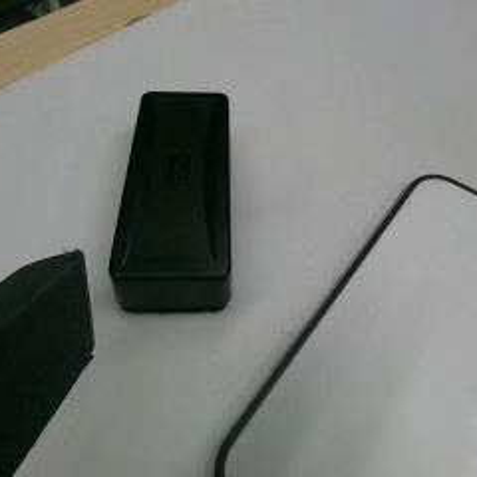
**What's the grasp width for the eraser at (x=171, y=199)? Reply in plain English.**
To grasp the eraser at (x=171, y=199), the gripper must open about 48 mm.

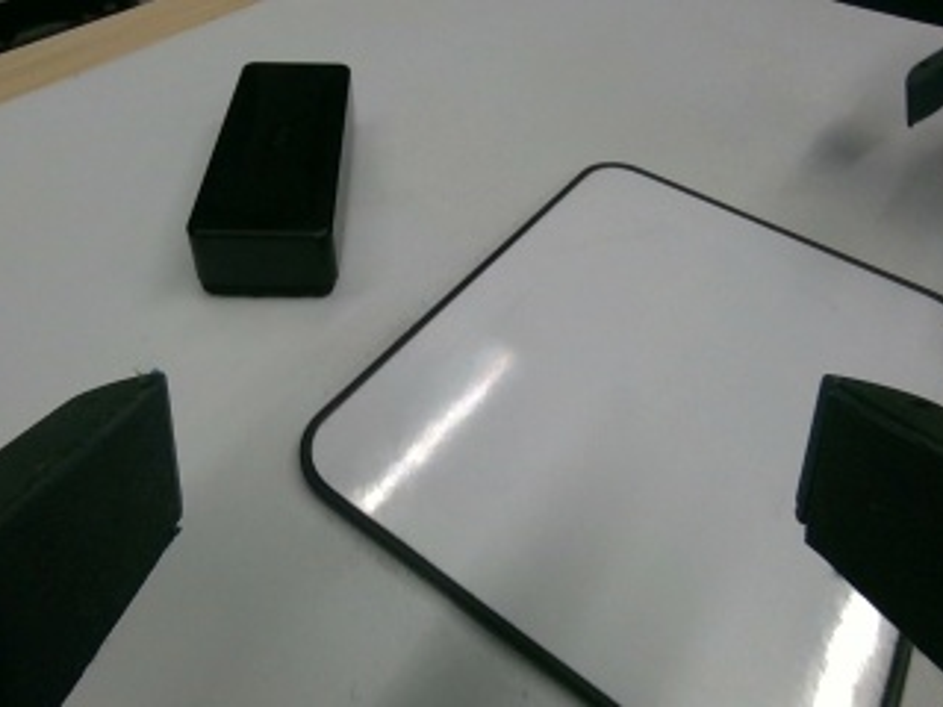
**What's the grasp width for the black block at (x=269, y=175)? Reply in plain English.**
To grasp the black block at (x=269, y=175), the gripper must open about 49 mm.

